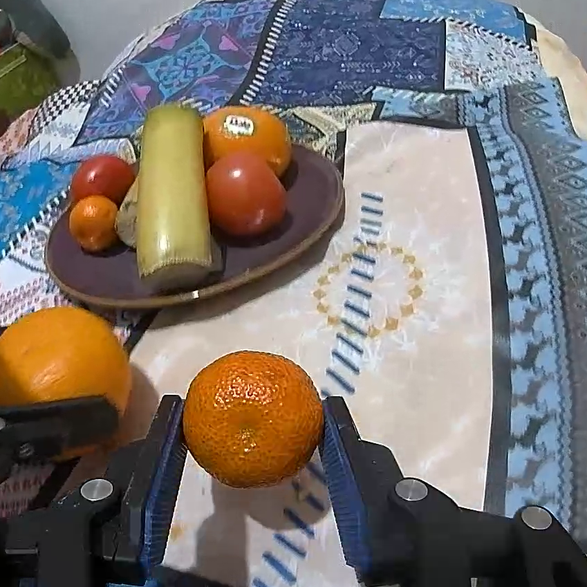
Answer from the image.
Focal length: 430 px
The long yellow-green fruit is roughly 1.4 in across.
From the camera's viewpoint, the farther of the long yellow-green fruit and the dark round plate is the dark round plate.
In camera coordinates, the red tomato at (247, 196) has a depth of 8.7 in.
